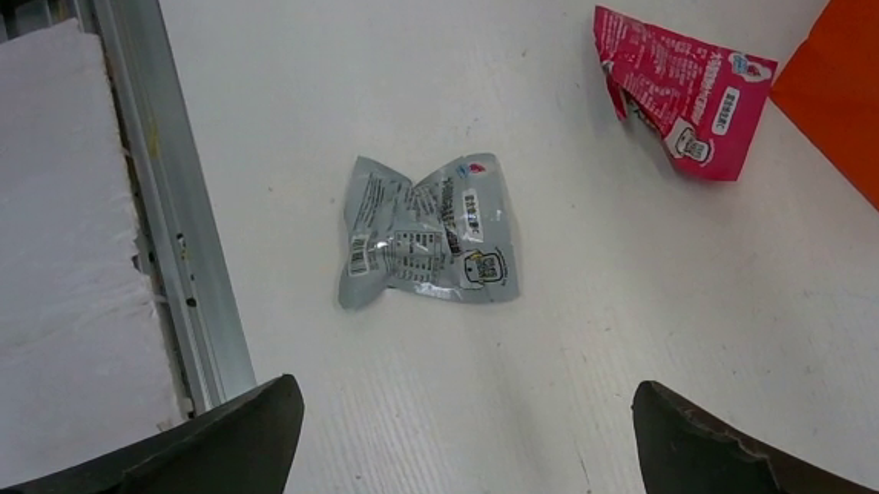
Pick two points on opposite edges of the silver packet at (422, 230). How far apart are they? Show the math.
Physical size ≈ 9.0 cm
Endpoints: (345, 233), (512, 227)
Size in the image = sqrt((512 - 345)^2 + (233 - 227)^2) = 167 px
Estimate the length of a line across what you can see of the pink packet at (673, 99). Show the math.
Physical size ≈ 8.9 cm
Endpoints: (604, 78), (756, 126)
Size in the image = sqrt((756 - 604)^2 + (126 - 78)^2) = 159 px
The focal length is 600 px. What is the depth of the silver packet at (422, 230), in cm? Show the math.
Distance = focal length * physical size / size in the image = 600 * 9.0 / 167 = 32.3 cm
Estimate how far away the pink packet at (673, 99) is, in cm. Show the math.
Distance = focal length * physical size / size in the image = 600 * 8.9 / 159 = 33.6 cm
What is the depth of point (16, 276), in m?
0.347
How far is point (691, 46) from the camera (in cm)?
33.7
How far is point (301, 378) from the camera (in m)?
0.328
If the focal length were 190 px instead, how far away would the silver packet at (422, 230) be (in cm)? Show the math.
Distance = focal length * physical size / size in the image = 190 * 9.0 / 167 = 10.2 cm
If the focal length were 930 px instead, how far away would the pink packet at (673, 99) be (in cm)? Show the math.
Distance = focal length * physical size / size in the image = 930 * 8.9 / 159 = 52.1 cm
